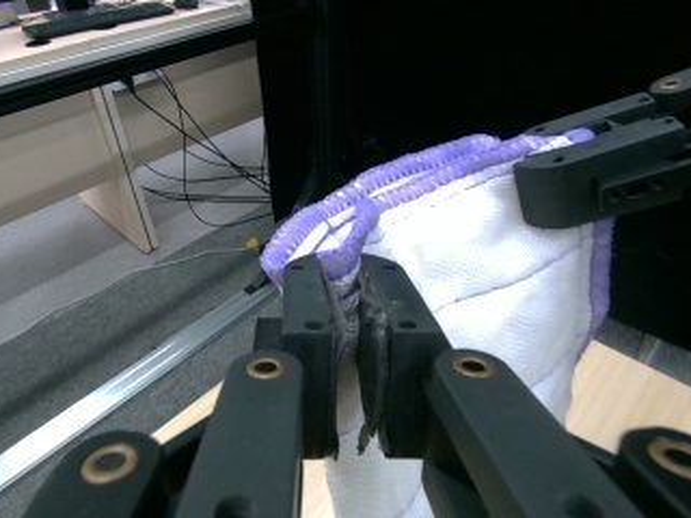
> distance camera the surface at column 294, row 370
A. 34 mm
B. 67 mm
B
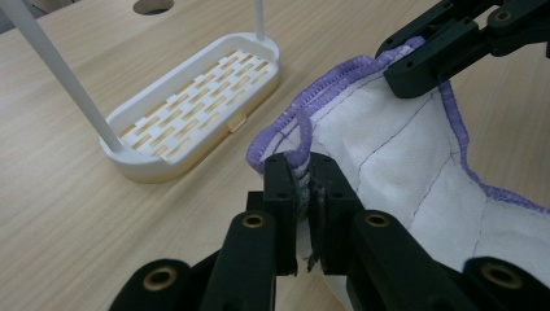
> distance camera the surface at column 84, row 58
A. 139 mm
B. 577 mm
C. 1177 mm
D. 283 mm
D
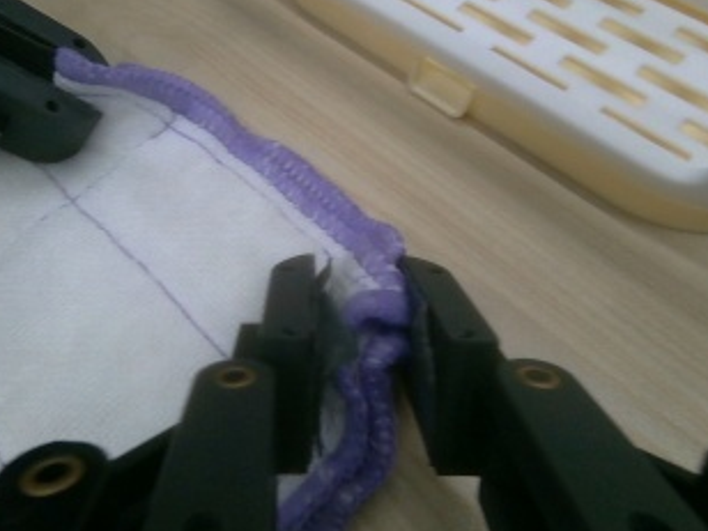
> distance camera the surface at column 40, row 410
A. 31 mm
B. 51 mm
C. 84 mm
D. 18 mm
C
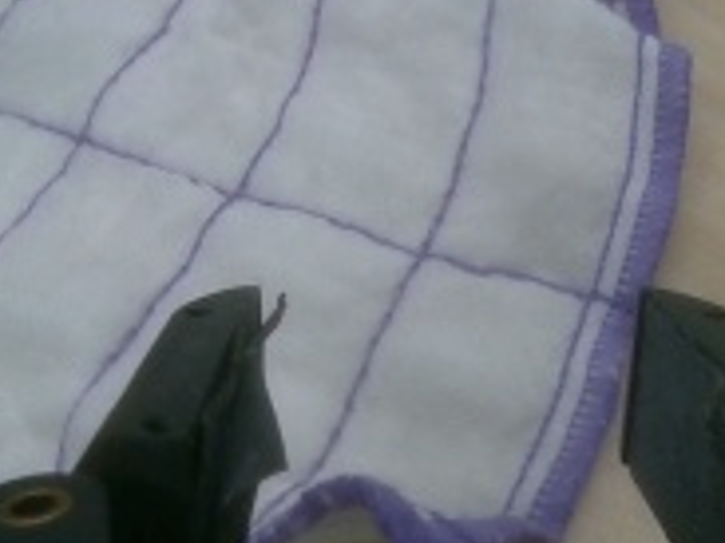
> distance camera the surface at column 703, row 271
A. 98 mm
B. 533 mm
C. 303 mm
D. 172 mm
D
